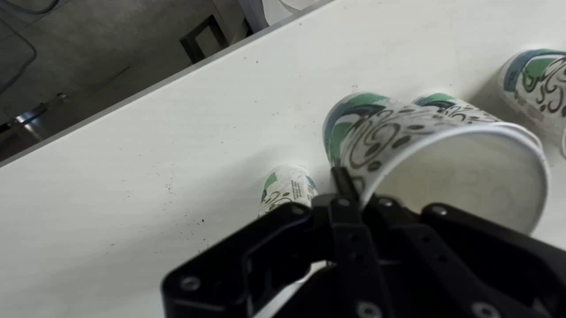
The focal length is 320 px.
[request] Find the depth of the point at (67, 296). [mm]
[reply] roughly 494 millimeters
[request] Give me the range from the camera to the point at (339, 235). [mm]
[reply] roughly 100 millimeters
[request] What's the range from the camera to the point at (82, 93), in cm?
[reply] roughly 122.1 centimeters
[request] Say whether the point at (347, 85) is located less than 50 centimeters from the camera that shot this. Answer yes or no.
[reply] yes
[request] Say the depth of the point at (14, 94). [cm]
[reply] roughly 121.5 centimeters
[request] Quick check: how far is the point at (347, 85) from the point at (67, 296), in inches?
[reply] roughly 20.2 inches
